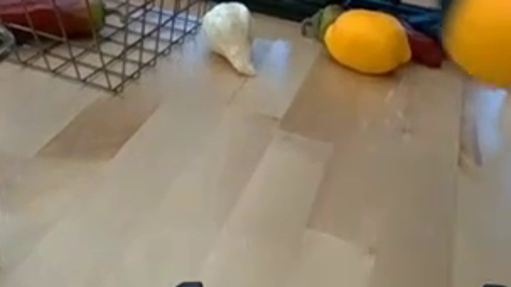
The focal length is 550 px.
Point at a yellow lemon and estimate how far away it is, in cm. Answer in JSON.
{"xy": [366, 41], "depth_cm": 50.4}
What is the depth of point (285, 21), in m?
0.59
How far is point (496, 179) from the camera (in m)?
0.42
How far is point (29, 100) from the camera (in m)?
0.42
